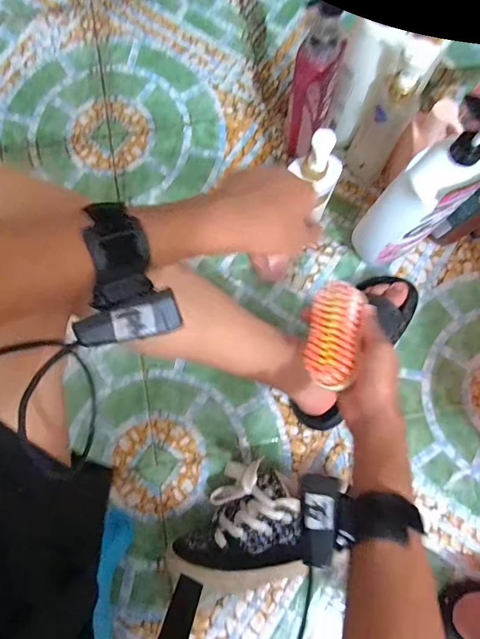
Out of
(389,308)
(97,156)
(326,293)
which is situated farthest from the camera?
(97,156)

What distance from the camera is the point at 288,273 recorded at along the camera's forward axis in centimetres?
70.3

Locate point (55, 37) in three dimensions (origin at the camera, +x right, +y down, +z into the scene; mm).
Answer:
(-360, -550, 786)

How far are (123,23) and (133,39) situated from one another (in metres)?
0.042

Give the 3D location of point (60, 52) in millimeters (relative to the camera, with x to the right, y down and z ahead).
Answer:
(-347, -516, 778)

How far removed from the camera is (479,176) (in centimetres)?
46.5

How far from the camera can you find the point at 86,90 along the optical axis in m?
0.760

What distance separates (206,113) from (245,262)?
30.4 centimetres

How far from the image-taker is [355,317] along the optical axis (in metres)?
0.429

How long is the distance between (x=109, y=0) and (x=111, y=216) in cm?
82.1

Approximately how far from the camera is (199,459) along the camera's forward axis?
0.644m

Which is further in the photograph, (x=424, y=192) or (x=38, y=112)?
(x=38, y=112)

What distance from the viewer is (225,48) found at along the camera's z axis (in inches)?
31.02

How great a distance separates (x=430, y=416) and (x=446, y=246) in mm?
297

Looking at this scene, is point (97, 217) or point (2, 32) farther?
point (2, 32)

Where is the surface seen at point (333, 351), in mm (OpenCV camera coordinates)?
(97, 34, 419)

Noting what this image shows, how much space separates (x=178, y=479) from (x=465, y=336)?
1.730 ft

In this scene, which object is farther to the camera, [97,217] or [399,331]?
[399,331]

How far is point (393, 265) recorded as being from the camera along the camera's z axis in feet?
2.308

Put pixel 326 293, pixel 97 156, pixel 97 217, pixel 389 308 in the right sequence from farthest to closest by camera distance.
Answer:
1. pixel 97 156
2. pixel 389 308
3. pixel 326 293
4. pixel 97 217

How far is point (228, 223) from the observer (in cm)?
27.9

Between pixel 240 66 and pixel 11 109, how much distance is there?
1.441 ft

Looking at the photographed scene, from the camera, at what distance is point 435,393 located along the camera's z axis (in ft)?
2.186
